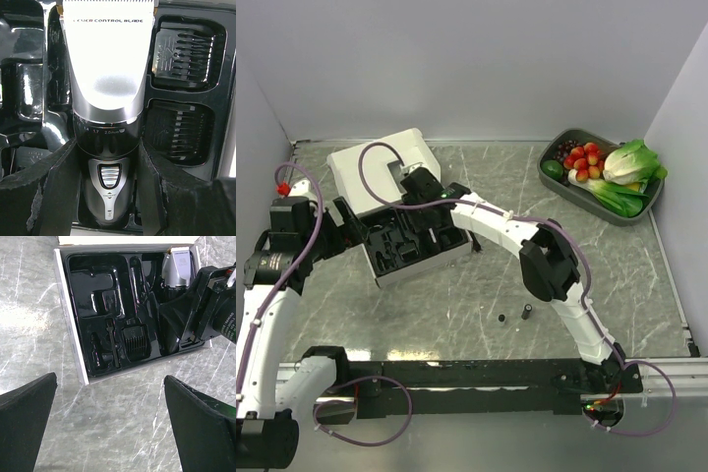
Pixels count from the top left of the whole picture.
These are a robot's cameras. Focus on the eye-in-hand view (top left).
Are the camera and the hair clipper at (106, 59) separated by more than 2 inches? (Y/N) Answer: Y.
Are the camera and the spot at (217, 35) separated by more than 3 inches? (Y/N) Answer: Y.
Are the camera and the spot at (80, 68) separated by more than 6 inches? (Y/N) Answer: N.
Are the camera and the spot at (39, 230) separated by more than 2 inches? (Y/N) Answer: Y.
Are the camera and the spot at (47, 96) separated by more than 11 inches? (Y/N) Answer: N.
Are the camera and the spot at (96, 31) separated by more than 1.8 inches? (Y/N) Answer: Y.
